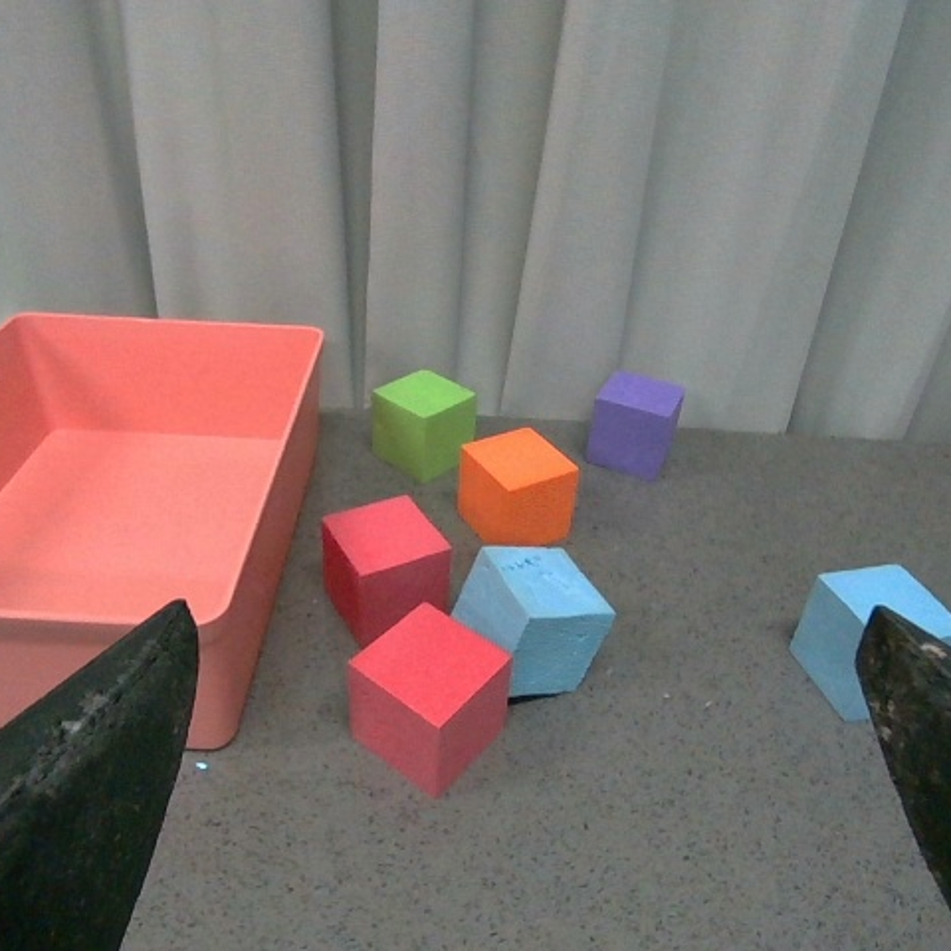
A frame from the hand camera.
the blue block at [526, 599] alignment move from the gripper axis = 3.2 centimetres right and 19.0 centimetres down
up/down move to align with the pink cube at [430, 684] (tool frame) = 20.3 centimetres down
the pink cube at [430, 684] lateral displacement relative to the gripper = 1.7 centimetres left
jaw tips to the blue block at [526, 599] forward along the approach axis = 25.4 centimetres
